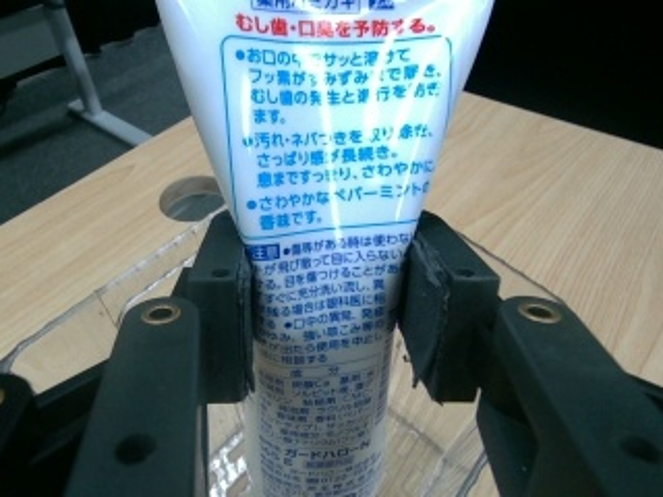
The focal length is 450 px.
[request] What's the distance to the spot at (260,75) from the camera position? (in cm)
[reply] 7.5
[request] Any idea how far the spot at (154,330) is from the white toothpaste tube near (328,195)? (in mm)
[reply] 39
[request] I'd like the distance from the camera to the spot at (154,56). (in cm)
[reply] 195.0
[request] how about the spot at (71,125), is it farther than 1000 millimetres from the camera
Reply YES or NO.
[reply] YES.
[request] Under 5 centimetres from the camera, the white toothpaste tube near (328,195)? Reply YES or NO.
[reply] NO.
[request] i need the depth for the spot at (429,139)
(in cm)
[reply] 8.6
